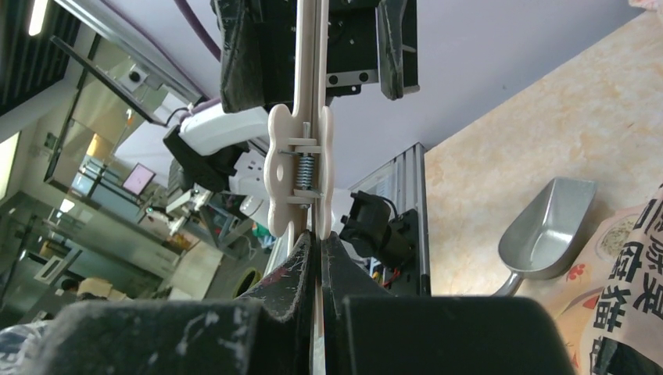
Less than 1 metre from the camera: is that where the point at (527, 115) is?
yep
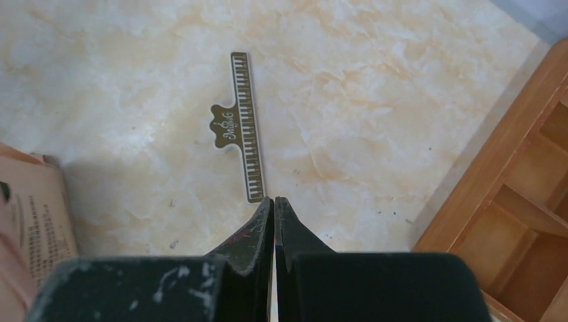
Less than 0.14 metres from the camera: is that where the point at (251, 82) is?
nope
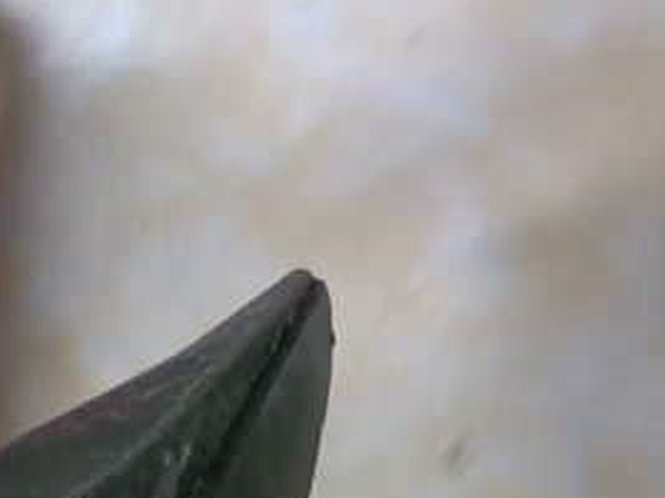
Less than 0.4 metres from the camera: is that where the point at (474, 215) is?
yep
